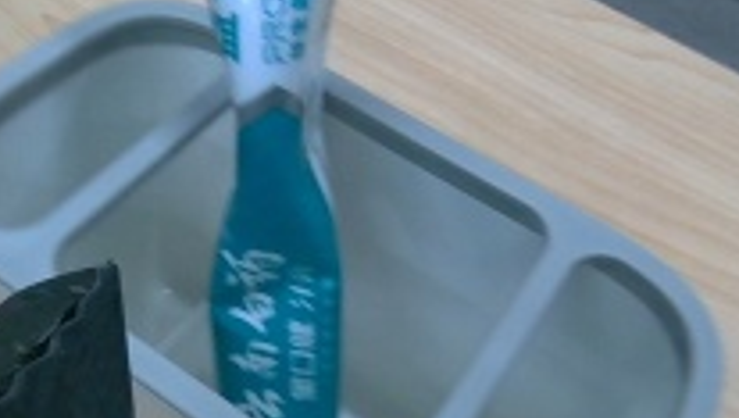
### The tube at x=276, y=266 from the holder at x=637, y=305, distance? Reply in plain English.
Looks like 71 millimetres.

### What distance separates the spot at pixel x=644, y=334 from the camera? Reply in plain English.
Around 148 millimetres.

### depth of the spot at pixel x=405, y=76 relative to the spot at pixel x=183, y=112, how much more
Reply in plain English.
179 millimetres, approximately.

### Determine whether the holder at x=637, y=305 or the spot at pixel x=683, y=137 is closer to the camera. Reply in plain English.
The holder at x=637, y=305.

